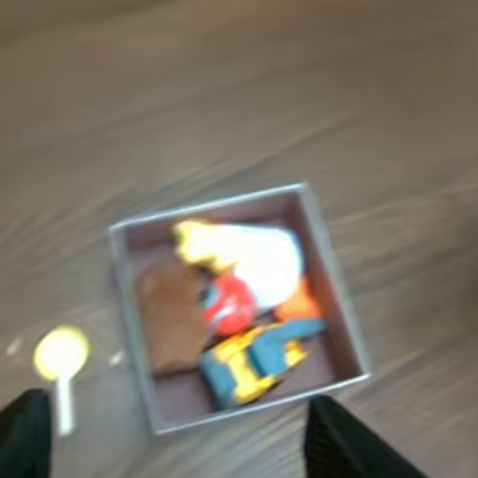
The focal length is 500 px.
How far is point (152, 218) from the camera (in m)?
0.475
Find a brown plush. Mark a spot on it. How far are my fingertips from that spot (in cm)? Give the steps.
Where the fingertips would meet: at (177, 412), depth: about 9.5 cm
Brown plush: at (167, 286), depth: about 46.1 cm
Forward = object depth - fingertip depth = 46.1 - 9.5 = 36.6 cm
Right of the fingertips: about -1.3 cm
Down from the fingertips: about 1.4 cm
Total distance = sqrt(forward^2 + right^2 + down^2) = sqrt(36.6^2 + (-1.3)^2 + 1.4^2) = 36.6 cm
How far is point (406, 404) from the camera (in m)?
0.515
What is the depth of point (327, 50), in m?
0.648
